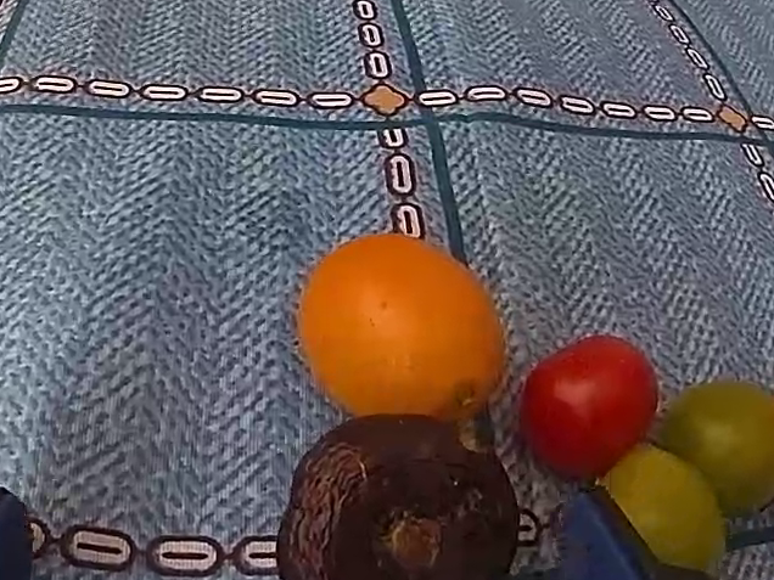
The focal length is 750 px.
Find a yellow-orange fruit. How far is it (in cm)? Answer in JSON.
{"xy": [402, 328], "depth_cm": 12.9}
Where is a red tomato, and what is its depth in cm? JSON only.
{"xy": [587, 407], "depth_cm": 13.0}
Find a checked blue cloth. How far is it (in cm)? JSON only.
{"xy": [116, 255], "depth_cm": 16.7}
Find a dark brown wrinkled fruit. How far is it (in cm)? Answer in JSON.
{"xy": [402, 541], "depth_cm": 11.2}
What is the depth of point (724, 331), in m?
0.169
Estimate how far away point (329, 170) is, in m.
0.194
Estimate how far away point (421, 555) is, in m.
0.112
